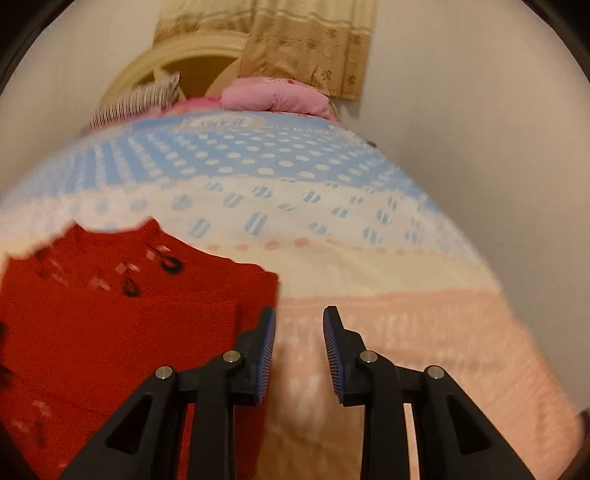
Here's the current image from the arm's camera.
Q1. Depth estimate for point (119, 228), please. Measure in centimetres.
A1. 23.6 cm

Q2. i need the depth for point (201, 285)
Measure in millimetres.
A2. 195 mm

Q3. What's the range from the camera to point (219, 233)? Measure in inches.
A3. 9.8 in

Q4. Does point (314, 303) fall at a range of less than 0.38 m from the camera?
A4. yes

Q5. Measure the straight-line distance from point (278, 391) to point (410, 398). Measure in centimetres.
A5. 10.5 cm

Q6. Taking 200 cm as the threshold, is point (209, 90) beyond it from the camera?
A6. no

